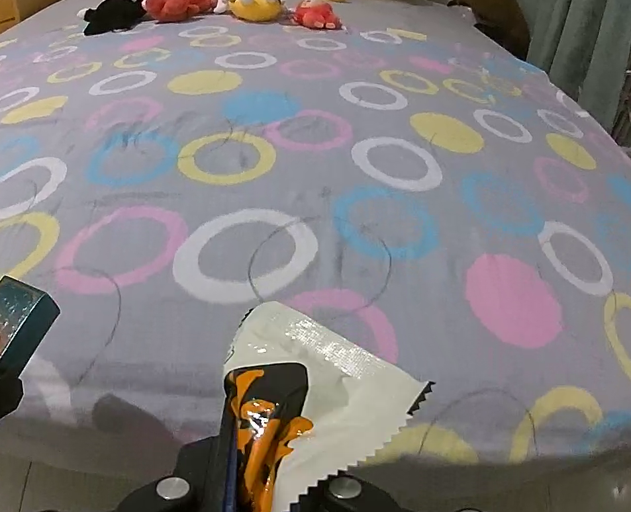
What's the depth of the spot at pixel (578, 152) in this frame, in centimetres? roughly 59.3 centimetres
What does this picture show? A gripper is in front of a bed with a grey sheet covered in colourful circles and rings, with a white, black and orange packet at the near edge and some plush toys at the far end.
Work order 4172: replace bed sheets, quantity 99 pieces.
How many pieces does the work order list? 99 pieces
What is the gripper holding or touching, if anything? It appears to be holding a white packet with a black and orange design.
